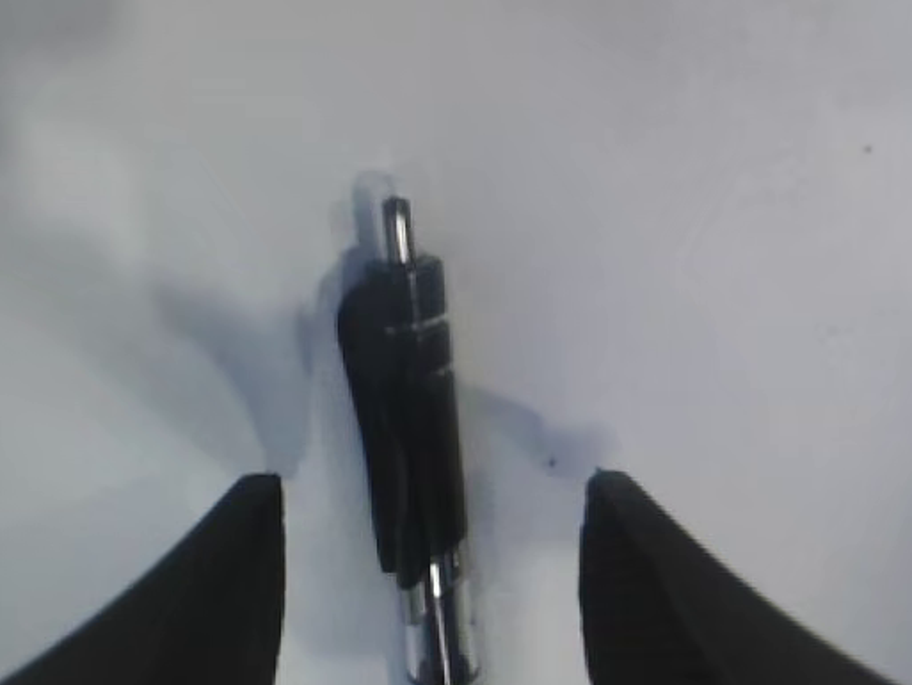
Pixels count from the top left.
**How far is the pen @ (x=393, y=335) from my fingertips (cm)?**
Looks like 3 cm.

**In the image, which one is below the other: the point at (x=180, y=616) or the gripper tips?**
The point at (x=180, y=616) appears below the gripper tips in the image.

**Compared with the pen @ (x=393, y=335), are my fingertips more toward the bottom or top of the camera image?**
The fingertips are closer to the bottom edge than the pen @ (x=393, y=335).

